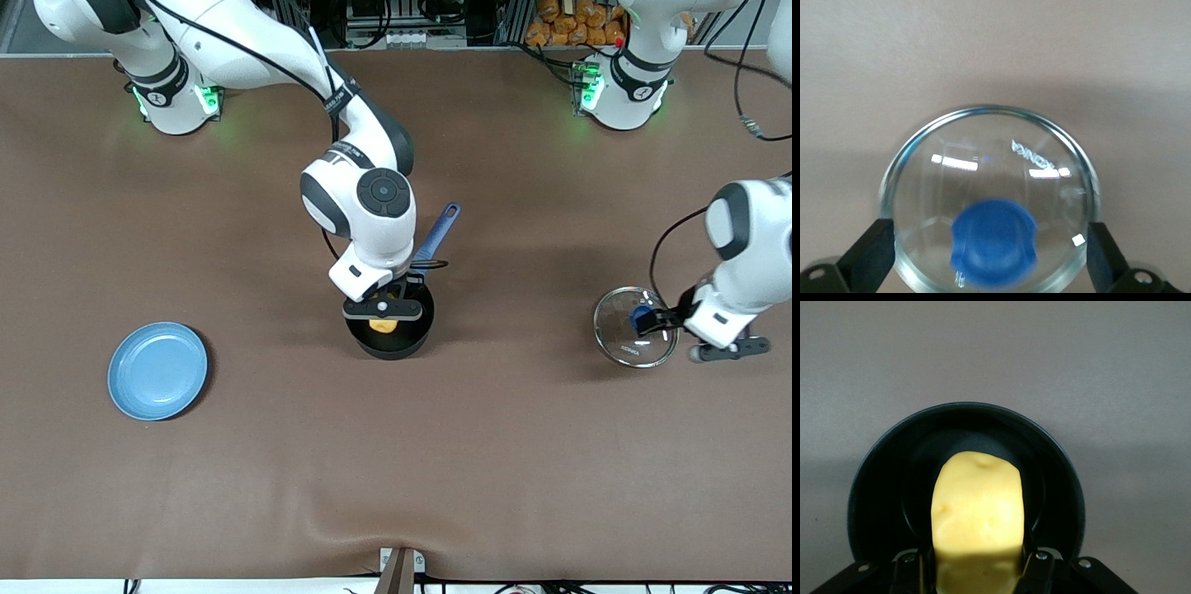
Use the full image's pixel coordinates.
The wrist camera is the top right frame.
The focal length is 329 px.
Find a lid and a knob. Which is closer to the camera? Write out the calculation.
Lid: pixel (993, 155), depth ≈ 25.8 cm
Knob: pixel (993, 242), depth ≈ 20.7 cm
Compare the depths: 20.7 < 25.8
Closer: knob
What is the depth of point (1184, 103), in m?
0.27
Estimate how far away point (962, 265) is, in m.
0.21
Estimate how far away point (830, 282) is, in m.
0.10
